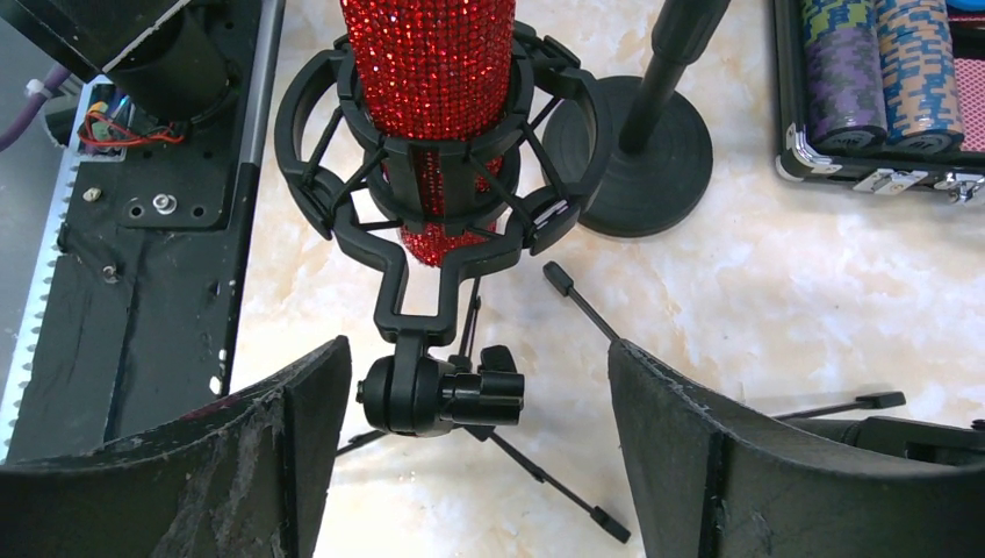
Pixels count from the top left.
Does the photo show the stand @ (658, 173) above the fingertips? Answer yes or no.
yes

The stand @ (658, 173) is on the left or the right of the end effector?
right

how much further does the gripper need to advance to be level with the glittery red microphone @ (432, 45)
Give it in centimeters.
2.3 cm

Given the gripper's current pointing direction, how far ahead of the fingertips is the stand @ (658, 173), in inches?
6.7 in

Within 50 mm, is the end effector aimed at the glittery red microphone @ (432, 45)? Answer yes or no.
no

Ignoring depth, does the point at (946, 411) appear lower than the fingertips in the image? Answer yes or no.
yes

